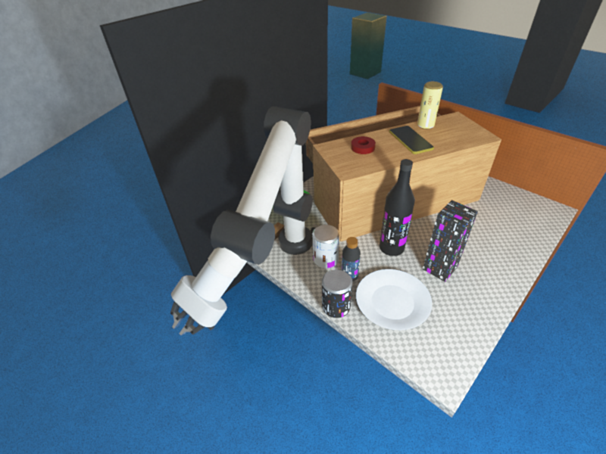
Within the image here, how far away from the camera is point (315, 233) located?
40.17 inches

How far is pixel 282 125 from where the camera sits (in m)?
0.834

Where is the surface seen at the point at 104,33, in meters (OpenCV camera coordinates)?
(-0.511, -0.499, 0.957)

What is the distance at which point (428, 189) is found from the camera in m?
1.136

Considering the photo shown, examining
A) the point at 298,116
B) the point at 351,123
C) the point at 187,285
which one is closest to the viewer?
the point at 187,285

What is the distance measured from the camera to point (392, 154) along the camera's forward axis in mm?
1076

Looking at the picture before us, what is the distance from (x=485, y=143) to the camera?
110.1cm

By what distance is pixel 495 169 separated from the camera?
1334mm

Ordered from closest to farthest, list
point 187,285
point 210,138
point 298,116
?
1. point 187,285
2. point 298,116
3. point 210,138

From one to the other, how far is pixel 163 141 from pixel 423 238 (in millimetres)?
887

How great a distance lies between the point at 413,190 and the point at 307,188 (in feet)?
1.299

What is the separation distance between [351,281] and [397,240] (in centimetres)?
23.7

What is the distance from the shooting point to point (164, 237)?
2.143 m

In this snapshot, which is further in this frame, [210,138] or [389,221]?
[210,138]

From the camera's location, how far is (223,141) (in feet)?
4.588

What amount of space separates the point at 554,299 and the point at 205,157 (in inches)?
66.16

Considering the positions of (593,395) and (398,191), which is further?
(593,395)

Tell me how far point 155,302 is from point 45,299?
0.564m

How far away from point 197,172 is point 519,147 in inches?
44.07

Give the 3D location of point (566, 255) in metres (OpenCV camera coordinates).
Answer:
(1.362, 0.147, 1.922)

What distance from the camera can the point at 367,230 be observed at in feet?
3.800

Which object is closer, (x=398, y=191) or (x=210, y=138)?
(x=398, y=191)

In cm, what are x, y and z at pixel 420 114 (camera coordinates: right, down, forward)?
(36.6, -35.2, 116.2)
